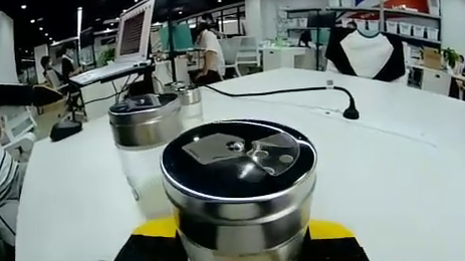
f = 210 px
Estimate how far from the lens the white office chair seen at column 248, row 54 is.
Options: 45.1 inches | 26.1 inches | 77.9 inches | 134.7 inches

134.7 inches

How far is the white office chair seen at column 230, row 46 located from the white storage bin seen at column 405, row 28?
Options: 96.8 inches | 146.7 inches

146.7 inches

